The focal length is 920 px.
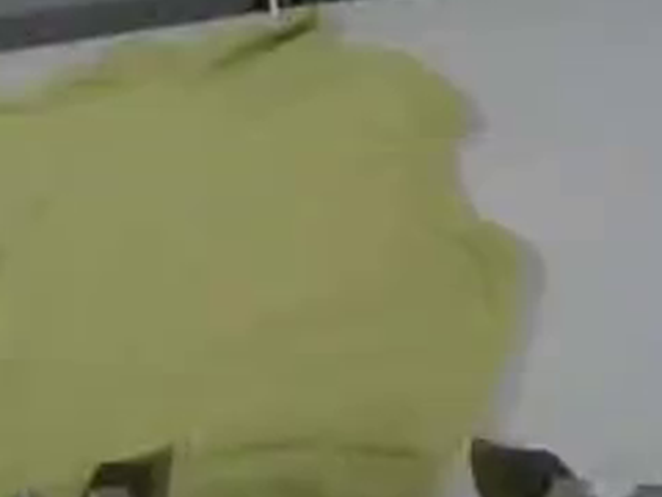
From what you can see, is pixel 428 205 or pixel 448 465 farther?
pixel 428 205

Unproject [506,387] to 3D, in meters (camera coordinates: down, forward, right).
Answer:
(0.047, 0.308, 0.059)

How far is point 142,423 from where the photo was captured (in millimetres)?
314

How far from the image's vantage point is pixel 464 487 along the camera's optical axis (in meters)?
0.274

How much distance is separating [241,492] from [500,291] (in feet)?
0.428

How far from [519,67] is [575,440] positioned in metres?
0.289

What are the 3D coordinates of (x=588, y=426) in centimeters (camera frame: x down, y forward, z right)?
(5.6, 28.9, 8.1)

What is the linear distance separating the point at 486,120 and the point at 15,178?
9.96 inches

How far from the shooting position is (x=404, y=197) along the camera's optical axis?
41.7 centimetres

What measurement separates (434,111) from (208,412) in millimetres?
235

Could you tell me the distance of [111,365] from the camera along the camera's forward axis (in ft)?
1.129

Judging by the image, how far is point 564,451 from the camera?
28.1 centimetres

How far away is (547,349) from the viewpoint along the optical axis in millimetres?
322

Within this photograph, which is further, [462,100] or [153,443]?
[462,100]

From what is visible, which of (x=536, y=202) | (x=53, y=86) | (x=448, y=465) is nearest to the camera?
(x=448, y=465)

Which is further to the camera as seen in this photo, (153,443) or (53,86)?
(53,86)

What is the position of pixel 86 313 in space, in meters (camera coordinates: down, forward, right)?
(0.027, 0.375, -0.101)

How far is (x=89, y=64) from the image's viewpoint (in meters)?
0.613

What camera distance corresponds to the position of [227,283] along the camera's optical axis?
14.98 inches

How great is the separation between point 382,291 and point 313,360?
46 mm

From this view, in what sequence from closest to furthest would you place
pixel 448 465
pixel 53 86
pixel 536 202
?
pixel 448 465 < pixel 536 202 < pixel 53 86

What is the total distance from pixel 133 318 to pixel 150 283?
0.080 feet

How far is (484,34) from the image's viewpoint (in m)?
0.574
